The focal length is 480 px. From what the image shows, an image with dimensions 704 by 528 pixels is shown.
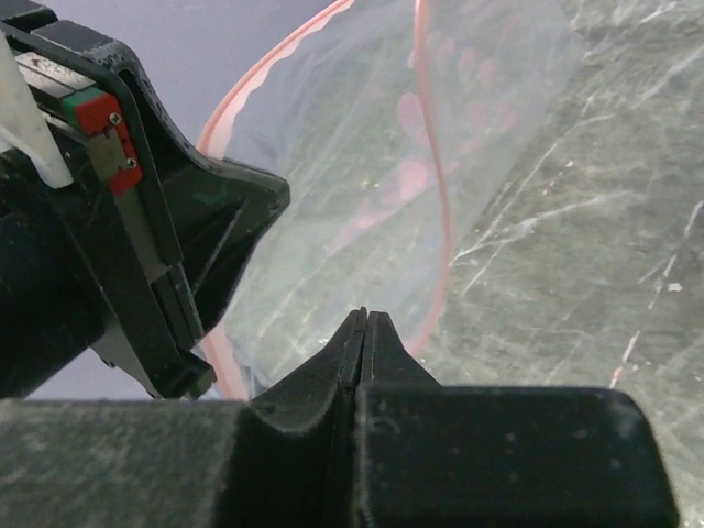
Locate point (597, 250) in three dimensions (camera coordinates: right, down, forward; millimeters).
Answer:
(185, -10, 345)

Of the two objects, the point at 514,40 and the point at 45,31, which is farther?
the point at 514,40

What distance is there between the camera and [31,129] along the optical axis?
0.08m

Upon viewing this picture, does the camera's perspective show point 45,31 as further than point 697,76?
No

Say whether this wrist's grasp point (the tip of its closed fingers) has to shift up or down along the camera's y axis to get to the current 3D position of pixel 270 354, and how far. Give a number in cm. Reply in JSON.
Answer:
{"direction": "down", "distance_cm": 8.9}

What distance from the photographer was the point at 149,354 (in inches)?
5.16

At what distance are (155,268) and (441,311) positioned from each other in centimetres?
33.1

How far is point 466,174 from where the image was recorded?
444 millimetres

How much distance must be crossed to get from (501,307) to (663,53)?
234mm

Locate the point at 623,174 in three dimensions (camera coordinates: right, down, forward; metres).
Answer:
(0.206, -0.068, 0.346)

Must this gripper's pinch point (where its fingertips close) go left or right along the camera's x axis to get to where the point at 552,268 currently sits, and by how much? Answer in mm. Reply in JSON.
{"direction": "right", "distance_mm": 153}

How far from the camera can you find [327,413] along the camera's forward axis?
0.224ft

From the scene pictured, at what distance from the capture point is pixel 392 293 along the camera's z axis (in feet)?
1.55

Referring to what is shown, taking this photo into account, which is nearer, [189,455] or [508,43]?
[189,455]

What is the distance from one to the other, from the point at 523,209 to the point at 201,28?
1.425ft

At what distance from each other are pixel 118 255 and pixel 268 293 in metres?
0.50

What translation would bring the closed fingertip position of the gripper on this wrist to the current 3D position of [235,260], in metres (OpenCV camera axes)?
(-0.051, -0.020, 0.041)

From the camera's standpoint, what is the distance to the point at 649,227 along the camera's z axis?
0.32m

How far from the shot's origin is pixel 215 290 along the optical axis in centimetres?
18.2

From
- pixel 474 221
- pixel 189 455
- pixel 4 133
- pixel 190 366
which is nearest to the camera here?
pixel 189 455

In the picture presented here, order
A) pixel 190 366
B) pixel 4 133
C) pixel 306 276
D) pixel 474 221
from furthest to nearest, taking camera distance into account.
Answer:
1. pixel 306 276
2. pixel 474 221
3. pixel 190 366
4. pixel 4 133

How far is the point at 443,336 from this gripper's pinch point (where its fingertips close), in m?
0.28

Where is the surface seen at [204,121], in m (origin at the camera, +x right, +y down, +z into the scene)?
(-0.184, -0.179, 0.613)

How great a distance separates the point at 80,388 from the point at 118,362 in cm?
58.6

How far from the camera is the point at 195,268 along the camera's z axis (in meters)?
0.16

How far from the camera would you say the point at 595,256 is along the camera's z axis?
345mm

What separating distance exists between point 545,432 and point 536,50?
466 mm
